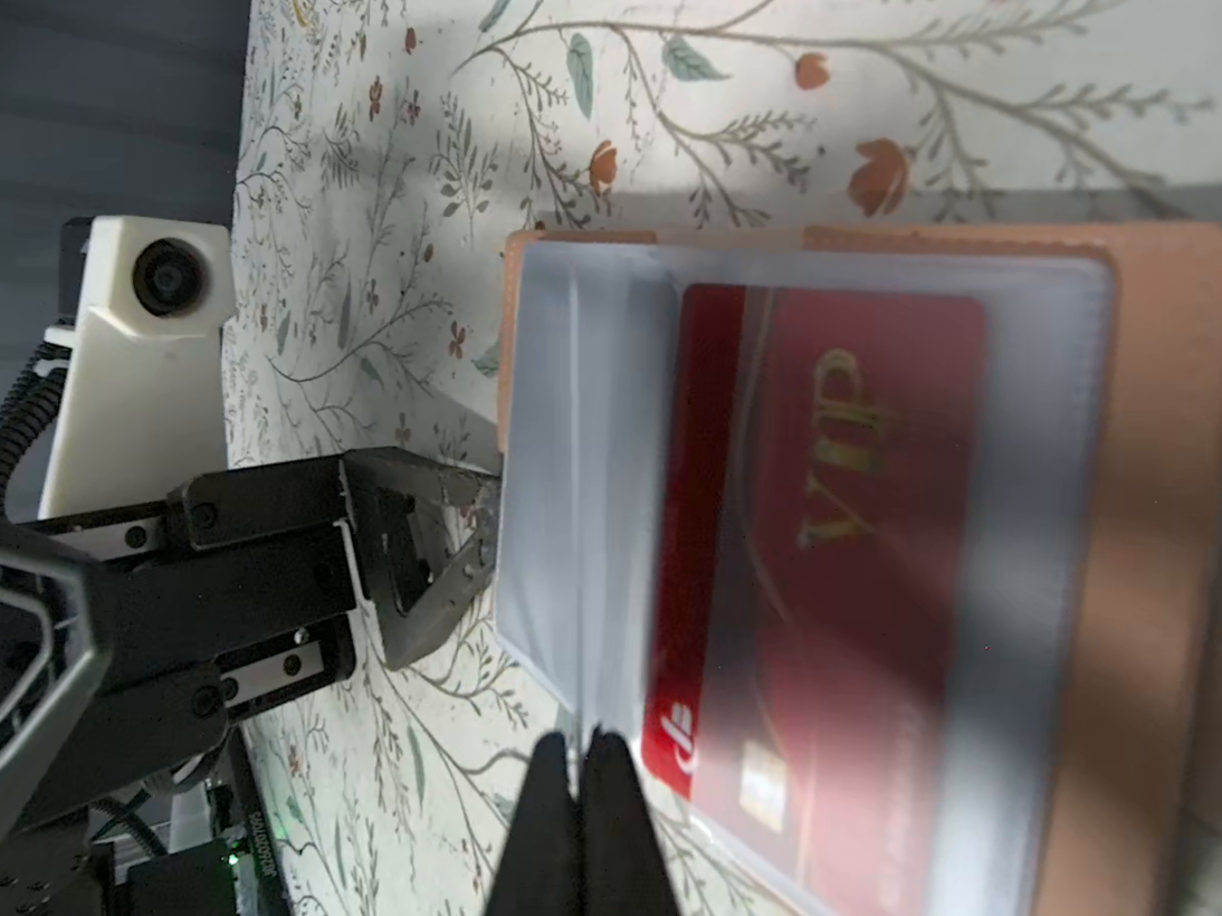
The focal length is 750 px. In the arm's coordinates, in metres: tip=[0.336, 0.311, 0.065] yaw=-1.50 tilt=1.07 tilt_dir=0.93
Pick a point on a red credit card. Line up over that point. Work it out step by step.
Red credit card: at (818, 578)
Where the gripper would land: (793, 710)
Error right in the picture ≈ 0.005 m
Error up in the picture ≈ 0.020 m
Picture right, in the arm's axes = (cos(yaw), sin(yaw)) = (cos(-1.50), sin(-1.50)) = (0.071, -0.997)
Picture up, in the arm's axes = (-sin(yaw), cos(yaw)) = (0.997, 0.071)
Move = error right × picture right + error up × picture up = 0.005 × (0.071, -0.997) + 0.020 × (0.997, 0.071) = (0.020, -0.004) m
Target = tip + move = (0.336, 0.311) + (0.020, -0.004) = (0.356, 0.307) m
Distance to move = √(0.020² + (-0.004)²) = 0.02040 m
Lined up to begin with (within 0.02 m)? 0.02040 ≥ 0.02, so no
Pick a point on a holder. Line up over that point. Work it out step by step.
Holder: at (1164, 507)
Where the gripper would land: (793, 710)
Error right in the picture ≈ 0.050 m
Error up in the picture ≈ 0.032 m
Picture right, in the arm's axes = (cos(yaw), sin(yaw)) = (cos(-1.50), sin(-1.50)) = (0.071, -0.997)
Picture up, in the arm's axes = (-sin(yaw), cos(yaw)) = (0.997, 0.071)
Move = error right × picture right + error up × picture up = 0.050 × (0.071, -0.997) + 0.032 × (0.997, 0.071) = (0.035, -0.048) m
Target = tip + move = (0.336, 0.311) + (0.035, -0.048) = (0.371, 0.263) m
Distance to move = √(0.035² + (-0.048)²) = 0.059 m
Lined up to begin with (within 0.02 m)? 0.059 ≥ 0.02, so no
